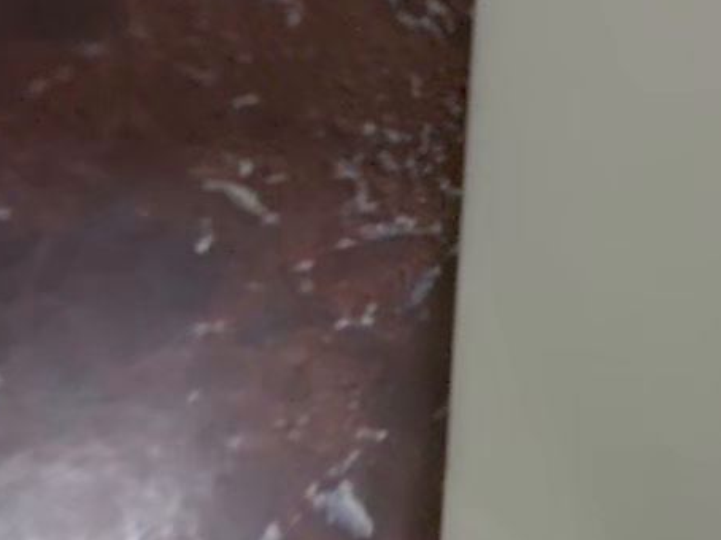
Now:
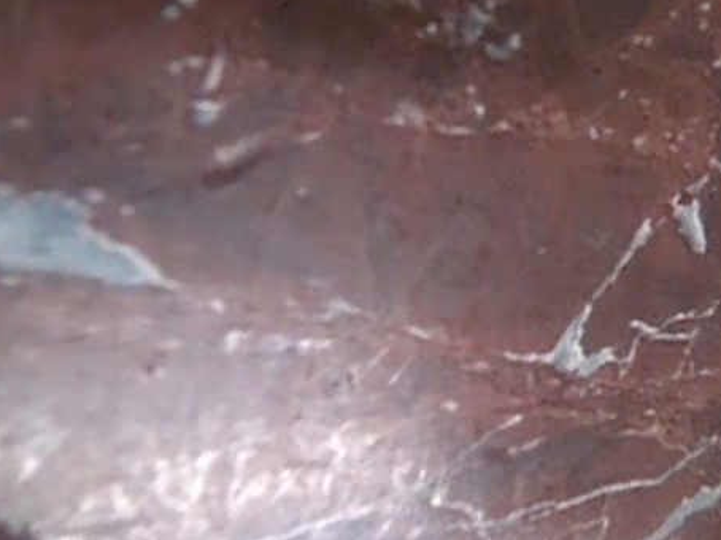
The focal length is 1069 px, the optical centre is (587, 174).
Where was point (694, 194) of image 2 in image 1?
[341, 475]
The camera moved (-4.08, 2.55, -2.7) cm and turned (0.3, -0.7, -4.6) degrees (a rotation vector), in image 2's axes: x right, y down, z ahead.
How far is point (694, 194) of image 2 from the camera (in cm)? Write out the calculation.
Same point in image 1: (341, 475)
Lens distortion: small, but non-square pixels can throw off triangulation
Depth ≈ 13.9 cm
